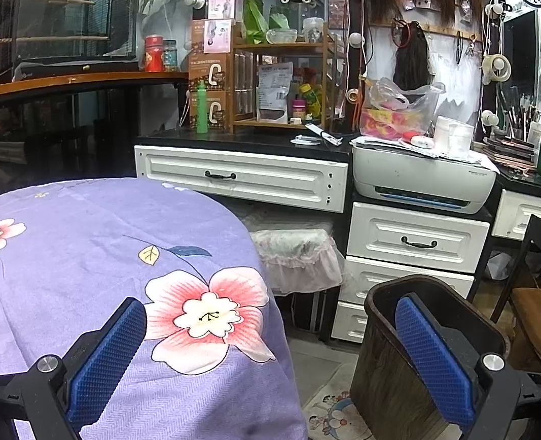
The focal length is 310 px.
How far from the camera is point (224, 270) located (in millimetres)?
352

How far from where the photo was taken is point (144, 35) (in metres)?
1.319

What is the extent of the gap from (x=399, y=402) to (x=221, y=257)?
1.373ft

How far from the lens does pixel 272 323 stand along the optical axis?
1.008 feet

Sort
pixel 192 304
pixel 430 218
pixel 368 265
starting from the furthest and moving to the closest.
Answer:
pixel 368 265 > pixel 430 218 > pixel 192 304

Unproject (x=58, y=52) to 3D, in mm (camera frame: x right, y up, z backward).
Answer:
(-745, 577, -781)

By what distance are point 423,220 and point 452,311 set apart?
12.66 inches

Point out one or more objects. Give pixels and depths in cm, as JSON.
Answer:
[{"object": "round table", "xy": [16, 274], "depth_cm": 30.0}]

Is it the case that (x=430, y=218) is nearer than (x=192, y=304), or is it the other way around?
(x=192, y=304)

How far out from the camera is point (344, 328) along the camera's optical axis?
102.6 centimetres

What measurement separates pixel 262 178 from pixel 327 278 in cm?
36.6

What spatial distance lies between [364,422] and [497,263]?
79.8 cm

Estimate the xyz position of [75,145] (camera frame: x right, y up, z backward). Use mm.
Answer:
(-1125, 420, -1502)

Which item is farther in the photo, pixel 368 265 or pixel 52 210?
pixel 368 265

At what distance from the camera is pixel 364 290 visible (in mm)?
943

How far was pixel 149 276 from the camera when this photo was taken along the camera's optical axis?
0.331 metres

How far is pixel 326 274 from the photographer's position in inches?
36.78

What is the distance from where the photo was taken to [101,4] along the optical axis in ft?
3.734
